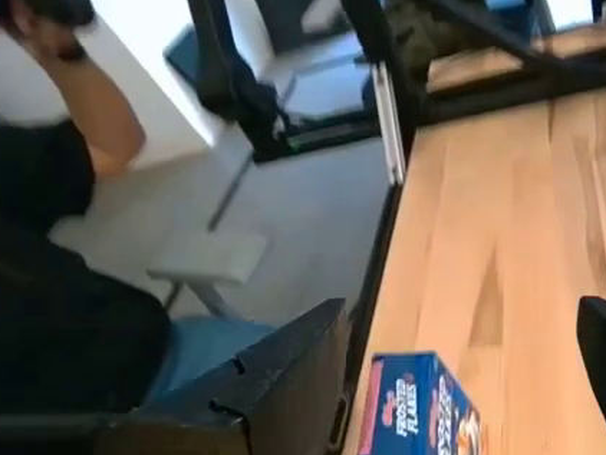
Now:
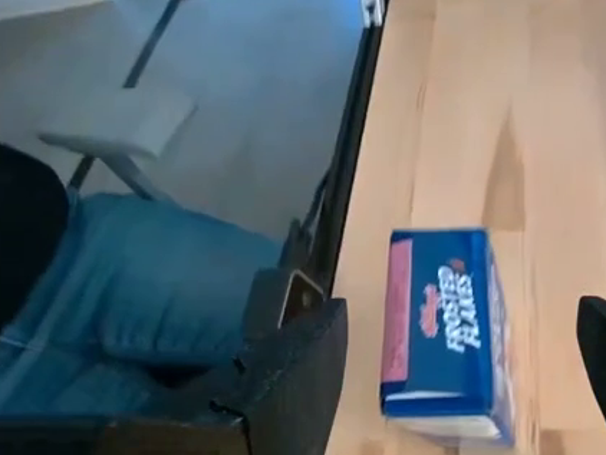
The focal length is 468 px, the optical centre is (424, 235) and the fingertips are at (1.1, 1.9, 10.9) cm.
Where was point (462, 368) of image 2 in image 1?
[407, 447]
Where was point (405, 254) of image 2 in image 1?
[378, 371]
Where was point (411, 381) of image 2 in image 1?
out of view
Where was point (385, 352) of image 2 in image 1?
[361, 437]
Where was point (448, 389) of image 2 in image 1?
out of view
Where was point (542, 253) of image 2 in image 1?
[514, 365]
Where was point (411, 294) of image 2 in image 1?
[378, 398]
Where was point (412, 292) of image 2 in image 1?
[379, 396]
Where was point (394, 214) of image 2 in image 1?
[404, 337]
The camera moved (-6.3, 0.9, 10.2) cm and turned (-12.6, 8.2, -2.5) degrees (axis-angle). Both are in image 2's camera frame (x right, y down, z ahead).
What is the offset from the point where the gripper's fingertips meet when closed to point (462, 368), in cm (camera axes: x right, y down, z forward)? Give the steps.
Same point in image 1: (407, 447)
Lens distortion: small
Corrected for the turn = (407, 447) rotated by (12.6, -8.2, 2.5) degrees = (336, 332)
Shift in x = 336 - 462 = -126 px
Pixels from centre = 336 - 424 = -88 px
Depth = (focal length * move right - pixels from centre * move ahead) / shift = (468 * (-6.3) - (-88) * 10.2) / (-126) = (-2948.4 - (-897.6)) / (-126) = -2050.8 / (-126) = 16.3 cm
Right of the camera = (x - centre x) * depth / focal length = (462 - 424) * 16.3 / 468 = 1.3 cm
Down from the camera = (y - centre y) * depth / focal length = (368 - 235) * 16.3 / 468 = 4.6 cm
From the fingertips = (right, down, depth) - fingertips = (1.3, 4.6, 16.3) - (1.1, 1.9, 10.9) = (0.2, 2.7, 5.4) cm
Between the fingers? no
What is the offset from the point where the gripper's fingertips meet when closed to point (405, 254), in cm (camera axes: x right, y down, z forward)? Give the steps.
Same point in image 1: (378, 371)
Lens distortion: small
Corrected for the turn = (378, 371) rotated by (12.6, -8.2, 2.5) degrees = (308, 263)
Shift in x = 308 - 405 = -97 px
Pixels from centre = 308 - 424 = -116 px
Depth = (focal length * move right - pixels from centre * move ahead) / shift = (468 * (-6.3) - (-116) * 10.2) / (-97) = (-2948.4 - (-1183.2)) / (-97) = -1765.2 / (-97) = 18.2 cm
Right of the camera = (x - centre x) * depth / focal length = (405 - 424) * 18.2 / 468 = -0.7 cm
Down from the camera = (y - centre y) * depth / focal length = (254 - 235) * 18.2 / 468 = 0.7 cm
From the fingertips = (right, down, depth) - fingertips = (-0.7, 0.7, 18.2) - (1.1, 1.9, 10.9) = (-1.8, -1.2, 7.3) cm
Between the fingers? no
